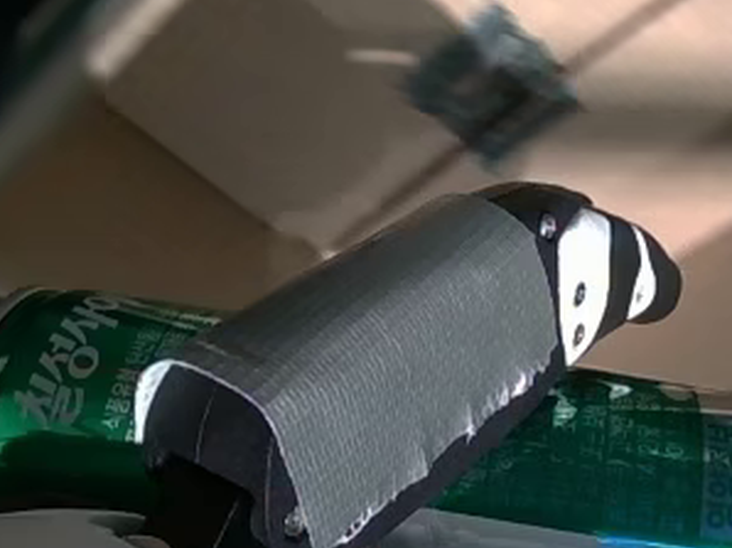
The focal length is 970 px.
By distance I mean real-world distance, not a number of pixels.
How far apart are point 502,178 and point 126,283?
0.13 meters

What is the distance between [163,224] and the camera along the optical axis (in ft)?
0.95

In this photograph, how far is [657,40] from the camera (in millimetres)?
290

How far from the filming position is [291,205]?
1.081 ft

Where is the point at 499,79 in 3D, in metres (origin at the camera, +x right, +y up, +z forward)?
(0.041, 0.058, 0.299)

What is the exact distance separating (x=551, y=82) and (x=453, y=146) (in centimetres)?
3.7

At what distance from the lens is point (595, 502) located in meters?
0.13

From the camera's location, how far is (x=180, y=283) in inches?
10.98

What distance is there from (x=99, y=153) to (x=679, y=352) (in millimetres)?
192

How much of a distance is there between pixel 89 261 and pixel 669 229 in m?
0.20

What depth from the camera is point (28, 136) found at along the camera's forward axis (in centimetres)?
20.8

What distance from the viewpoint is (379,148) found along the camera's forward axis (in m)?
0.32

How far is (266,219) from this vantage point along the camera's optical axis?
0.33 meters

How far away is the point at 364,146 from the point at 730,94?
0.378 feet

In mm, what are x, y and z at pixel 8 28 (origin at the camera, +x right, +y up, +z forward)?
(-102, 69, 293)

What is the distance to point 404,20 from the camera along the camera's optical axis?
0.937 ft

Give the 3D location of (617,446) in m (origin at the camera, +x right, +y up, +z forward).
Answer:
(0.035, -0.024, 0.131)
